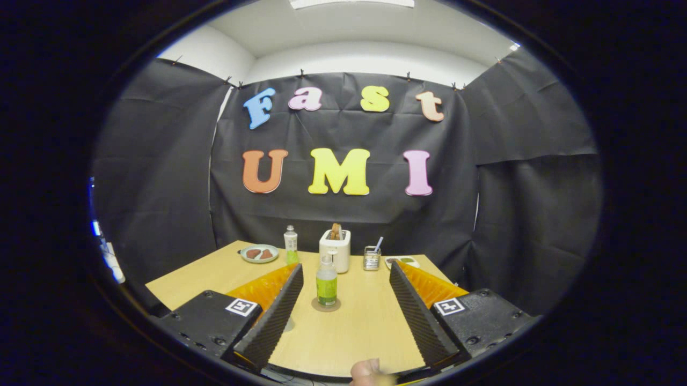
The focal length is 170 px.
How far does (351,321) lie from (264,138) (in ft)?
3.758

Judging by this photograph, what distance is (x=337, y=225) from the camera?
29.49 inches

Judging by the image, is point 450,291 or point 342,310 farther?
point 342,310

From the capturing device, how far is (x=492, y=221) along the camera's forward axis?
0.707 meters

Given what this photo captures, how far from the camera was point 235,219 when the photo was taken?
0.930 meters

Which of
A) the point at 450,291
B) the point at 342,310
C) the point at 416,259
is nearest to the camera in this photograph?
the point at 450,291

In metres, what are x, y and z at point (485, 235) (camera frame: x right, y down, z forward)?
(0.807, 0.259, 0.750)

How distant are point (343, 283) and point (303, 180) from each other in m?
0.648

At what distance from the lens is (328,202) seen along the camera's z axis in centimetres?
93.5

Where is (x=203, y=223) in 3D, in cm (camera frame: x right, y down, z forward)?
(-98.0, 20.6, 83.9)

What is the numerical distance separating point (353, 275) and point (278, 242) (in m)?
0.521

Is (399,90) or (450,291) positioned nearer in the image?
(450,291)

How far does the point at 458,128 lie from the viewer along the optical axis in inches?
34.93

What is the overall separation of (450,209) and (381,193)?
43.8cm

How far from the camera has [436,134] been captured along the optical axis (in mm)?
906

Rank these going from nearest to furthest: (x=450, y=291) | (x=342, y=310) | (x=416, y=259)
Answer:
1. (x=450, y=291)
2. (x=342, y=310)
3. (x=416, y=259)

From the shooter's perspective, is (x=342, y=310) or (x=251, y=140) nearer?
(x=342, y=310)

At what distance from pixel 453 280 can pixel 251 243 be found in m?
1.365

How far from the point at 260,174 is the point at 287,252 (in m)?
0.564

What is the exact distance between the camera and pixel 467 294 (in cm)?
6.2

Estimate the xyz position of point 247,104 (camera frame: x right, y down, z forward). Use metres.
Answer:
(-0.749, -0.791, 0.937)

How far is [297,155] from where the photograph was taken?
944mm

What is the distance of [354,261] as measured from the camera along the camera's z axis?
0.806m
